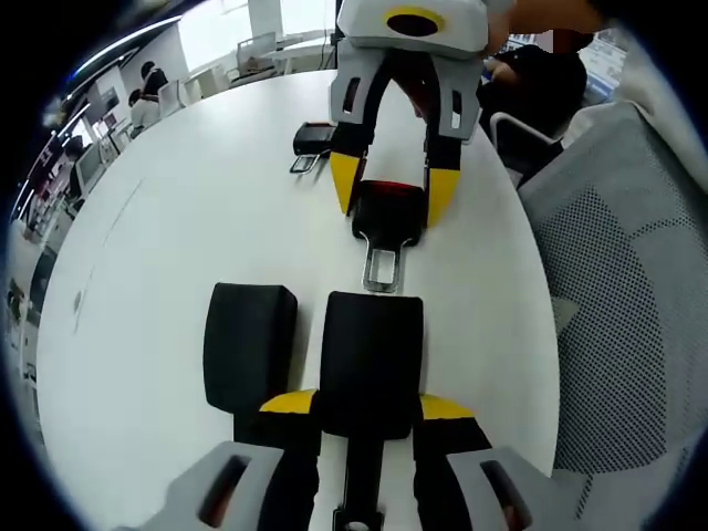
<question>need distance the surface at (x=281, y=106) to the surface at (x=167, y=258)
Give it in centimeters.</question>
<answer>~29.5 cm</answer>
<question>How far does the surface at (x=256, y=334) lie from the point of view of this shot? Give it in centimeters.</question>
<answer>~10.8 cm</answer>
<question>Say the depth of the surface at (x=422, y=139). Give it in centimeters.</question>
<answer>~23.2 cm</answer>
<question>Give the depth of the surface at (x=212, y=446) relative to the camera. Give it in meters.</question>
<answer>~0.102 m</answer>
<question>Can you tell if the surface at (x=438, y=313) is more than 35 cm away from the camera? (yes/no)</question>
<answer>no</answer>
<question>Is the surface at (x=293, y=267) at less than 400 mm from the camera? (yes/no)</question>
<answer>yes</answer>
